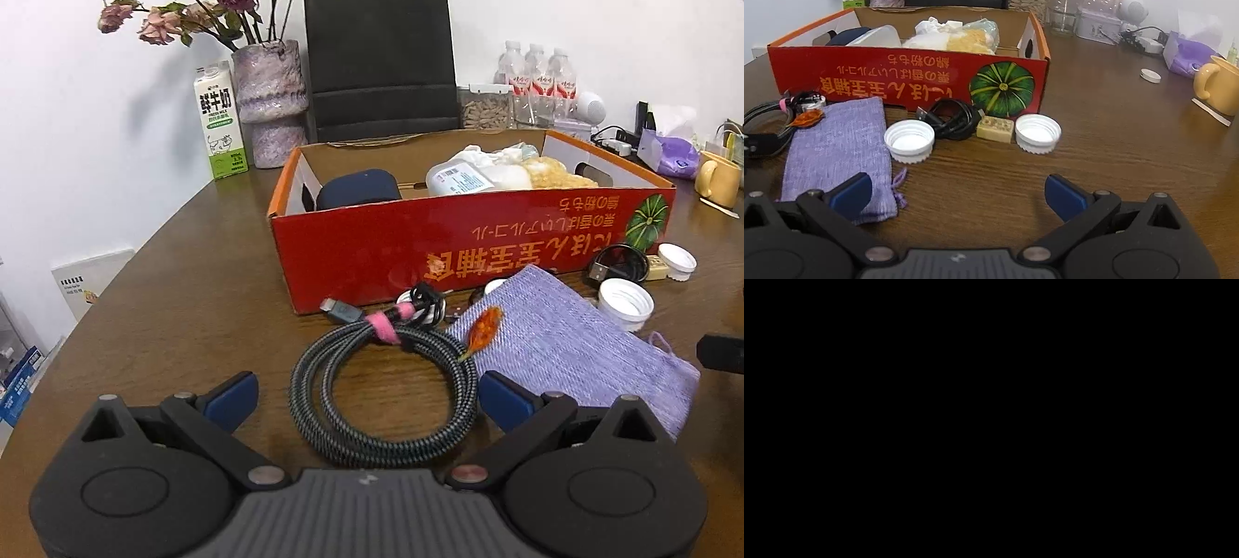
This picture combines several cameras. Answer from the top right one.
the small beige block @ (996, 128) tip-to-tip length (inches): 1.3
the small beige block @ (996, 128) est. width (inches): 0.9
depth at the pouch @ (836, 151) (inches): 8.4
